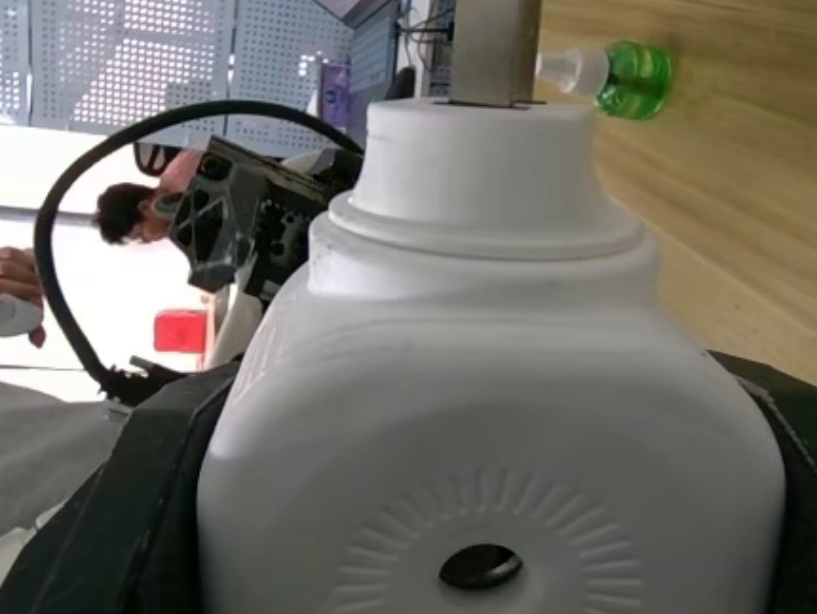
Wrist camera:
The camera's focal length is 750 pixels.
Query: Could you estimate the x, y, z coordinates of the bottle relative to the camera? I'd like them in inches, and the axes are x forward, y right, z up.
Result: [17.0, 5.3, 5.3]
